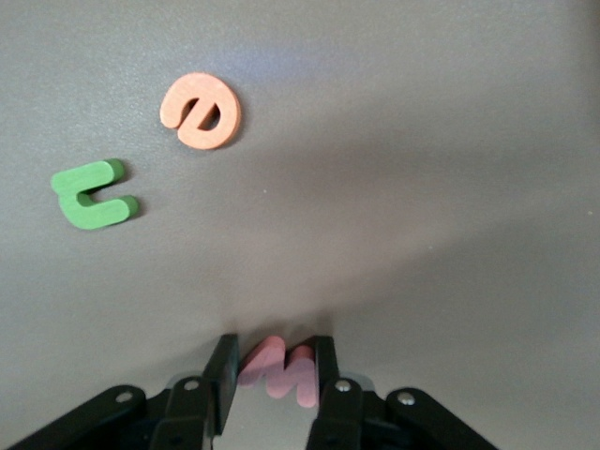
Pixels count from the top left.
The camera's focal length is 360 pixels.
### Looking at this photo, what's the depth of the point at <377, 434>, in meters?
~0.105 m

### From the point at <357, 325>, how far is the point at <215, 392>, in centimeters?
~6.3 cm

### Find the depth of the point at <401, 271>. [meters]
~0.147 m

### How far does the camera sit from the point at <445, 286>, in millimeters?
~149 mm

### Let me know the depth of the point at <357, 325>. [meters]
~0.153 m

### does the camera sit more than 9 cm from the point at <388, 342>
yes

